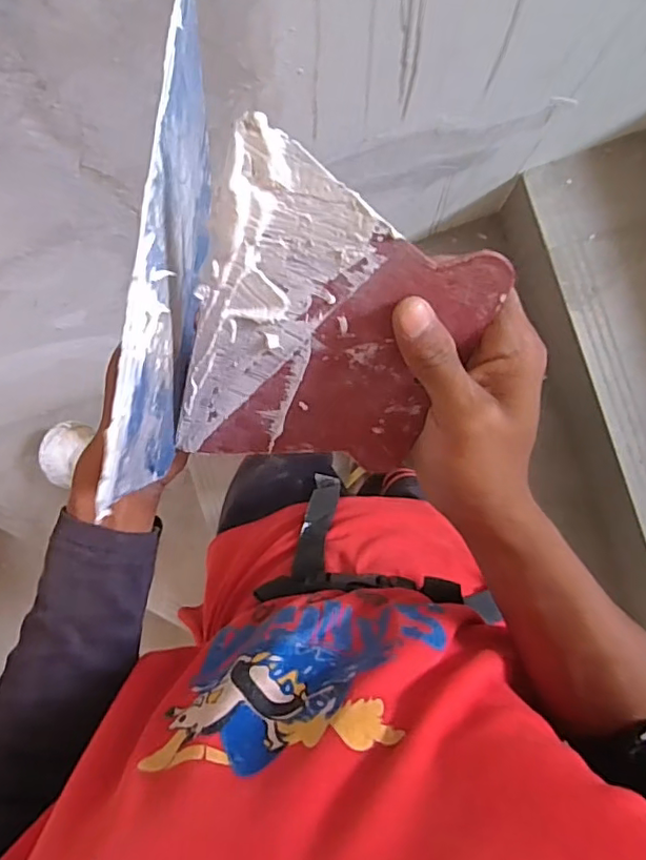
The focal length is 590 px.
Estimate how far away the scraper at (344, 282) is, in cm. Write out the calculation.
Endpoints: (338, 180), (177, 449)
True size ≈ 14.2 cm
Apparent size = √((338 − 177)² + (449 − 180)²) = 313 px
Depth = focal length × true size ÷ apparent size = 590 × 14.2 ÷ 313 = 26.8 cm
